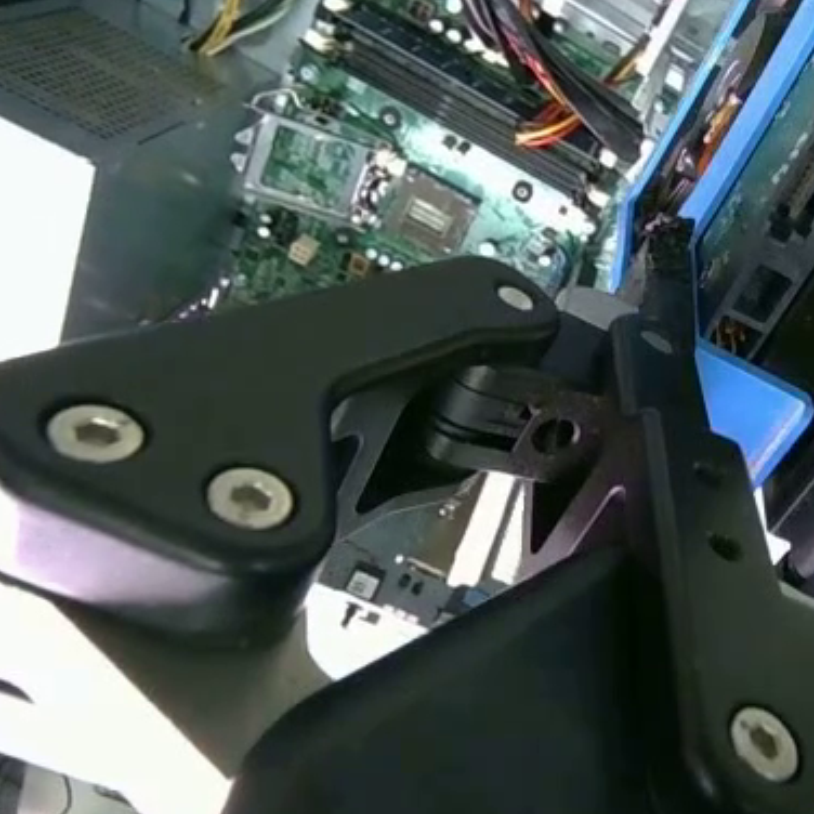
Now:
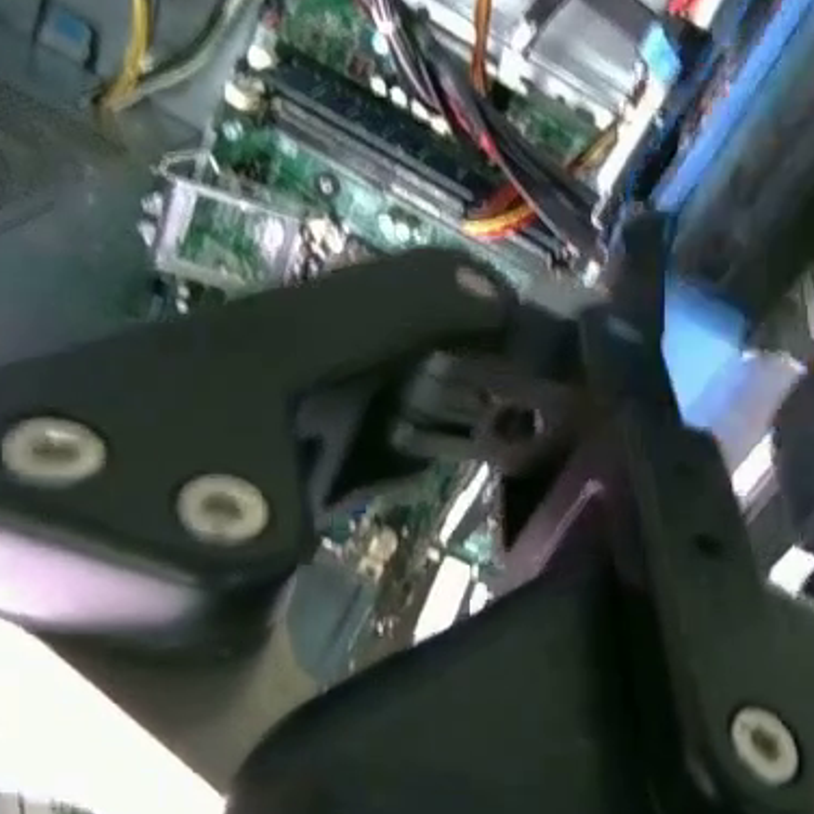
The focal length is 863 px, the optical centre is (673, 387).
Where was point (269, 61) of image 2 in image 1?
[343, 5]
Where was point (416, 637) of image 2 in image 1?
[472, 522]
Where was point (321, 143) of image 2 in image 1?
[385, 81]
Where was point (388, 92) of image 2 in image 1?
[445, 31]
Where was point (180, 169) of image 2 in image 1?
[265, 105]
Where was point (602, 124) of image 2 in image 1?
[625, 52]
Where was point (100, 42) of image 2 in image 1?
[192, 0]
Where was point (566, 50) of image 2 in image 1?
out of view
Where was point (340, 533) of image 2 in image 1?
hidden
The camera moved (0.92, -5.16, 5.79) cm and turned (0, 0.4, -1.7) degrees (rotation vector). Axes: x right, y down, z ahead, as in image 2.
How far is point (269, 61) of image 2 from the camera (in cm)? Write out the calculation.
In image 1: (343, 5)
Lens distortion: small
Without the rotation = (343, 5) rotated by (0, -0.4, 1.7) degrees = (348, -6)
Shift in x = 348 - 269 = 79 px
Pixels from centre = 348 - 673 = -325 px
Depth = (focal length * move right - pixels from centre * move ahead) / shift = (863 * 0.92 - (-325) * 5.79) / 79 = (793.96 - (-1881.75)) / 79 = 2675.71 / 79 = 33.9 cm
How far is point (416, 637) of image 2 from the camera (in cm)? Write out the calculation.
In image 1: (472, 522)
Lens distortion: small
Without the rotation = (472, 522) rotated by (0, -0.4, 1.7) degrees = (462, 516)
Shift in y = 516 - 637 = -121 px
Pixels from centre = 516 - 387 = 129 px
Depth = (focal length * move down - pixels from centre * move ahead) / shift = (863 * (-5.16) - 129 * 5.79) / (-121) = (-4453.08 - 746.91) / (-121) = -5199.99 / (-121) = 43.0 cm
